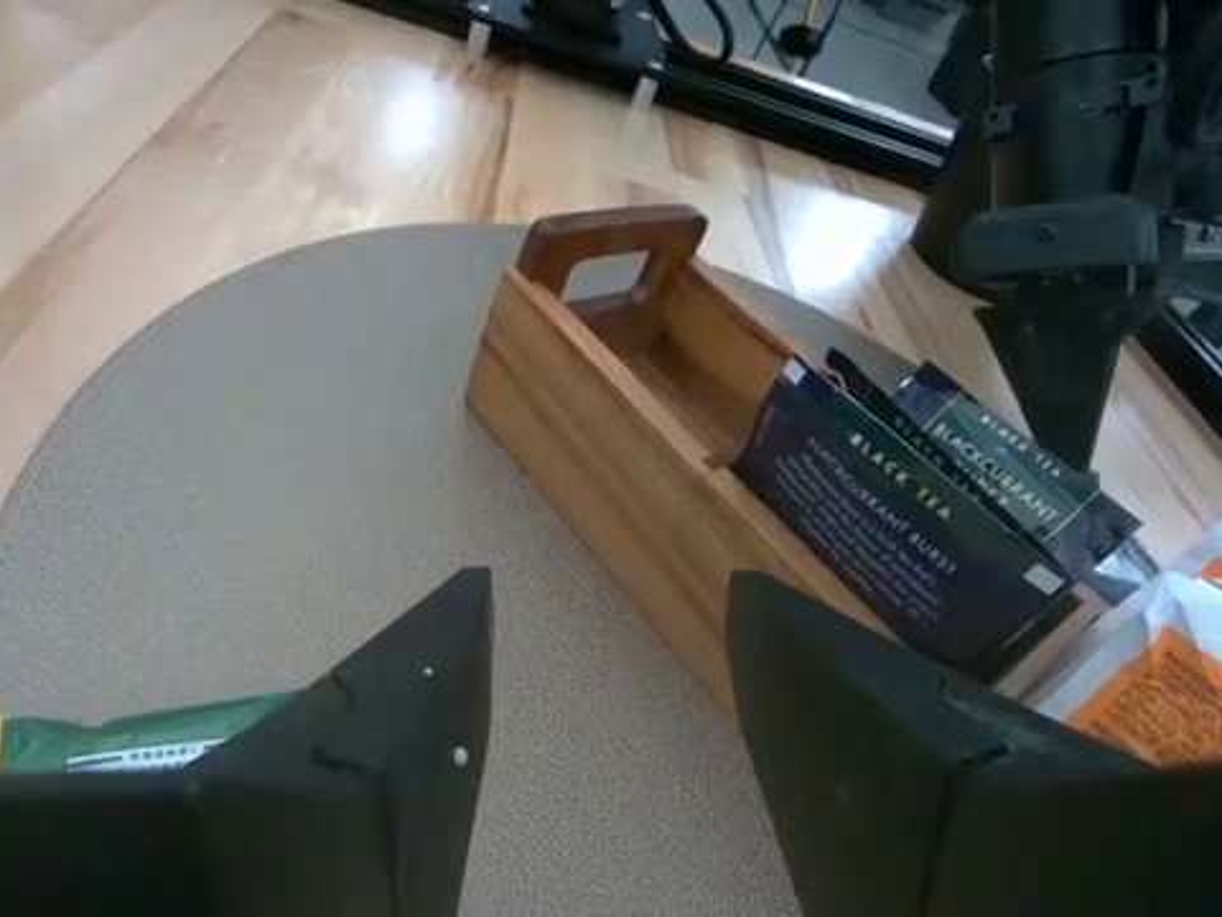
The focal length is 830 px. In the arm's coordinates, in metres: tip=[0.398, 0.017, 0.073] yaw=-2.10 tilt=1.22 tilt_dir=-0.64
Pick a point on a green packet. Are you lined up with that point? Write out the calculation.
Green packet: pixel (118, 745)
Going straight down, the gripper lands at: (471, 864)
Error right in the image ≈ -0.070 m
Error up in the image ≈ 0.010 m
Image right, in the arm's axes = (cos(yaw), sin(yaw)) = (cos(-2.10), sin(-2.10)) = (-0.505, -0.863)
Image up, in the arm's axes = (-sin(yaw), cos(yaw)) = (0.863, -0.505)
Move = error right × image right + error up × image up = -0.070 × (-0.505, -0.863) + 0.010 × (0.863, -0.505) = (0.044, 0.055) m
Target = tip + move = (0.398, 0.017) + (0.044, 0.055) = (0.442, 0.072) m
Distance to move = √(0.044² + 0.055²) = 0.070 m
Lined up (within 0.02 m)? 0.070 ≥ 0.02, so no
